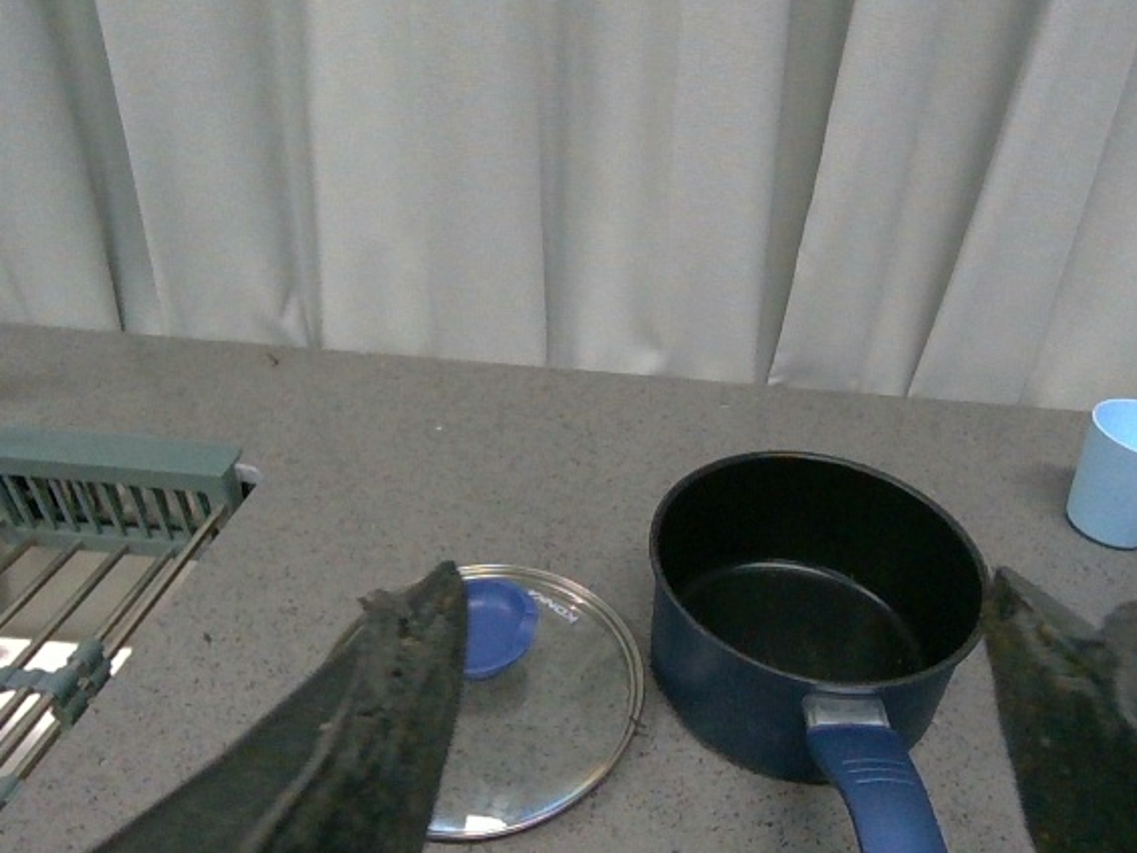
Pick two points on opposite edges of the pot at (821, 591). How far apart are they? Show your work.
Real size ≈ 14.0 cm
Edge pixels: (654, 670), (942, 689)
Size in the image = √((942 - 654)² + (689 - 670)²) = 289 px
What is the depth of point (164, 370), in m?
0.682
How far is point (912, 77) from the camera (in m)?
0.564
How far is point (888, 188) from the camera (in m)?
0.609
